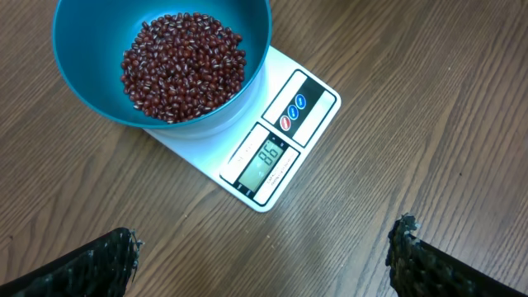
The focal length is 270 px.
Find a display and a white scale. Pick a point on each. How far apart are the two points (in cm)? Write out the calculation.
Display: at (268, 155), depth ≈ 27.2 cm
White scale: at (248, 151), depth ≈ 27.0 cm
Offset across the image ≈ 2.0 cm
Depth offset = 27.2 − 27.0 = 0.2 cm
Straight-line distance = √(offset across the image² + depth offset²) = √(2.0² + 0.2²) = 2.0 cm
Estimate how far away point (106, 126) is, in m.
0.293
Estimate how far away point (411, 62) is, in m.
0.315
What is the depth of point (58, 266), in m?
0.066
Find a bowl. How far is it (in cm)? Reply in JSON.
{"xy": [96, 24], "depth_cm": 23.2}
